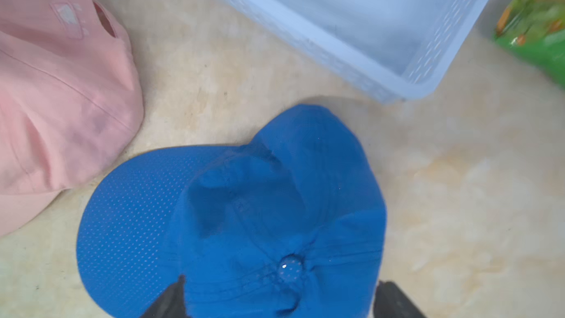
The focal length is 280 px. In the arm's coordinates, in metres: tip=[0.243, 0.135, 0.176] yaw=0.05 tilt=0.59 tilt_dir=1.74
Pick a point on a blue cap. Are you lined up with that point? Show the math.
Blue cap: at (260, 219)
Going straight down, the gripper lands at: (295, 237)
Error right in the image ≈ -0.022 m
Error up in the image ≈ 0.009 m
Image right, in the arm's axes = (cos(yaw), sin(yaw)) = (cos(0.05), sin(0.05)) = (0.999, 0.050)
Image up, in the arm's axes = (-sin(yaw), cos(yaw)) = (-0.050, 0.999)
Move = error right × image right + error up × image up = -0.022 × (0.999, 0.050) + 0.009 × (-0.050, 0.999) = (-0.022, 0.008) m
Target = tip + move = (0.243, 0.135) + (-0.022, 0.008) = (0.221, 0.143) m
Length of the move = √((-0.022)² + 0.008²) = 0.023 m
Lined up (within 0.02 m)? 0.023 ≥ 0.02, so no
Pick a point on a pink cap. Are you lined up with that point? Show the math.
Pink cap: at (16, 76)
Going straight down, the gripper lands at: (295, 237)
Error right in the image ≈ -0.203 m
Error up in the image ≈ 0.098 m
Image right, in the arm's axes = (cos(yaw), sin(yaw)) = (cos(0.05), sin(0.05)) = (0.999, 0.050)
Image up, in the arm's axes = (-sin(yaw), cos(yaw)) = (-0.050, 0.999)
Move = error right × image right + error up × image up = -0.203 × (0.999, 0.050) + 0.098 × (-0.050, 0.999) = (-0.208, 0.088) m
Target = tip + move = (0.243, 0.135) + (-0.208, 0.088) = (0.035, 0.223) m
Length of the move = √((-0.208)² + 0.088²) = 0.226 m
Lined up (within 0.02 m)? 0.226 ≥ 0.02, so no
